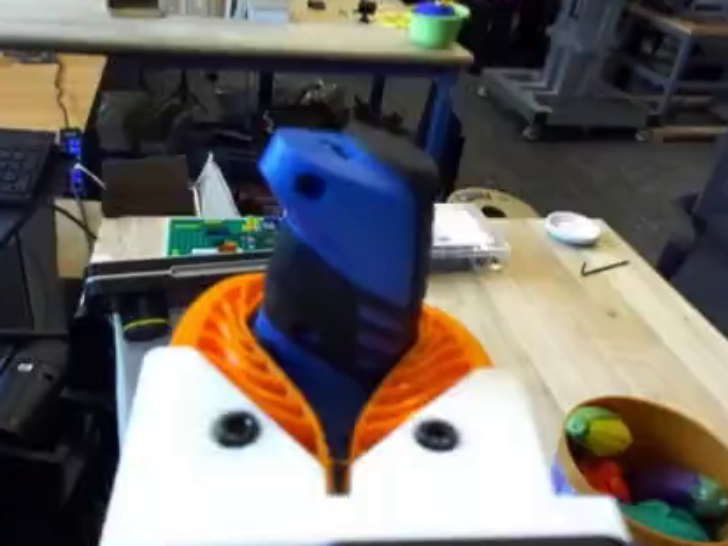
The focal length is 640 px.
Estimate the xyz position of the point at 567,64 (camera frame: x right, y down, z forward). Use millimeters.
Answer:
(1134, -1173, 3661)

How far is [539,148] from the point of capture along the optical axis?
3.356 metres

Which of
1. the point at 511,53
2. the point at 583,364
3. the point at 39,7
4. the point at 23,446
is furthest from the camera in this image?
the point at 511,53

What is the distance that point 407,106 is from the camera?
3.513 meters

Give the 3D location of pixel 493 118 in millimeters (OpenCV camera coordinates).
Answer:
(716, -860, 3610)

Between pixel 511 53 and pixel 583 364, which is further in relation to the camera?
pixel 511 53

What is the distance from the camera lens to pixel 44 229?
2.854 ft

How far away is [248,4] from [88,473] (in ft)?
6.302

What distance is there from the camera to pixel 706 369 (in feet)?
2.385

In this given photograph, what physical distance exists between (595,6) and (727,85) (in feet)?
3.159

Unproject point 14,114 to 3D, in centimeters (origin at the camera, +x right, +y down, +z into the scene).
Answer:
(-71.9, -32.6, 127.0)

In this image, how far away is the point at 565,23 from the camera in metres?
3.657

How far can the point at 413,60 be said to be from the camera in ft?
6.230

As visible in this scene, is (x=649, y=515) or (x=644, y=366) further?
(x=644, y=366)

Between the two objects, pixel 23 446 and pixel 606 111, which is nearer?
pixel 23 446

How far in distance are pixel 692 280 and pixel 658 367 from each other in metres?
0.906

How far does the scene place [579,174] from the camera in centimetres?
315.0

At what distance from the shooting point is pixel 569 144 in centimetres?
345.4

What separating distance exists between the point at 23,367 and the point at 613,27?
12.613 feet

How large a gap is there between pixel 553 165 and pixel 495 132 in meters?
0.420

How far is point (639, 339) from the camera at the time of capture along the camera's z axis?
0.755m

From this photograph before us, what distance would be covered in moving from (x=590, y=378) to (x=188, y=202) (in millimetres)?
616

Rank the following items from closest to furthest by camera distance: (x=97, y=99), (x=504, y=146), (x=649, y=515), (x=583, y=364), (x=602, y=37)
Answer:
(x=649, y=515) → (x=583, y=364) → (x=97, y=99) → (x=504, y=146) → (x=602, y=37)
